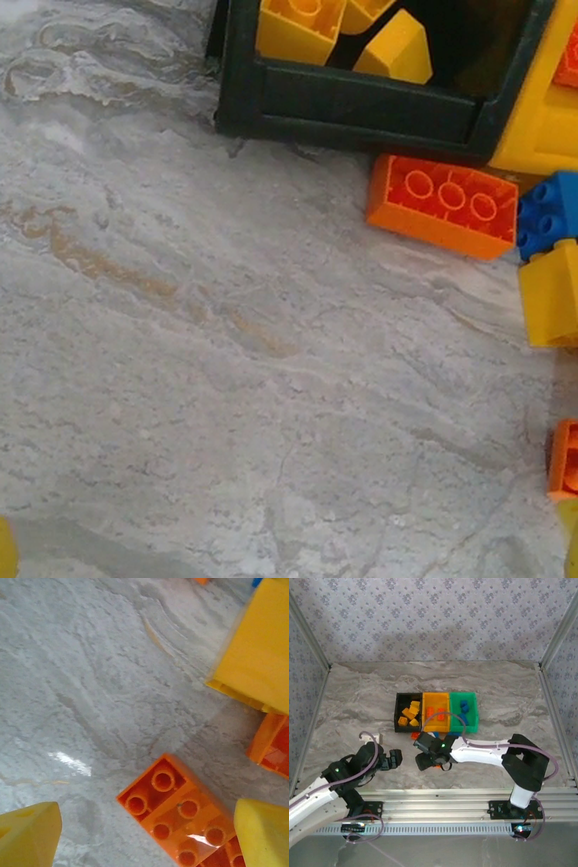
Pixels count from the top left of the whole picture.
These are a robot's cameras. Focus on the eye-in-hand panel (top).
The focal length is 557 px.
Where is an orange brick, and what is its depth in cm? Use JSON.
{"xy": [445, 204], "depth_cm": 23.8}
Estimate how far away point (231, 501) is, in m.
0.203
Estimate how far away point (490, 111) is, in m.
0.224
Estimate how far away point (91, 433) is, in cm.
19.5
